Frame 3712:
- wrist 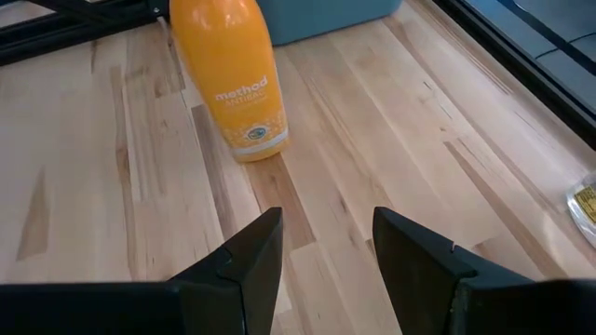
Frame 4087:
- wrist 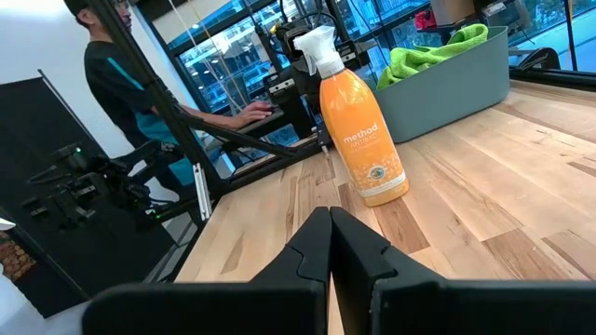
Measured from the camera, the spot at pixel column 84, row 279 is 2.08 meters away.
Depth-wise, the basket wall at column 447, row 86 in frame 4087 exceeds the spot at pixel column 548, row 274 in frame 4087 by 0.29 meters.
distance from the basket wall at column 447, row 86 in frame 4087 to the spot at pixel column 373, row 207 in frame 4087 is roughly 0.27 meters
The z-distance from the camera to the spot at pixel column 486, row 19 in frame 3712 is 0.43 meters.
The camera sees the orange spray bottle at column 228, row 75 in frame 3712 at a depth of 0.24 meters.
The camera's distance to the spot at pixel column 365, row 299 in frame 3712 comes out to 0.27 meters.
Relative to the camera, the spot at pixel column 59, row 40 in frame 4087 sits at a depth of 2.65 meters.
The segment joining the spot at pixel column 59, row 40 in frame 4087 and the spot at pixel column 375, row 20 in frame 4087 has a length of 3.24 meters.
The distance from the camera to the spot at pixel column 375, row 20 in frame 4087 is 3.59 meters.
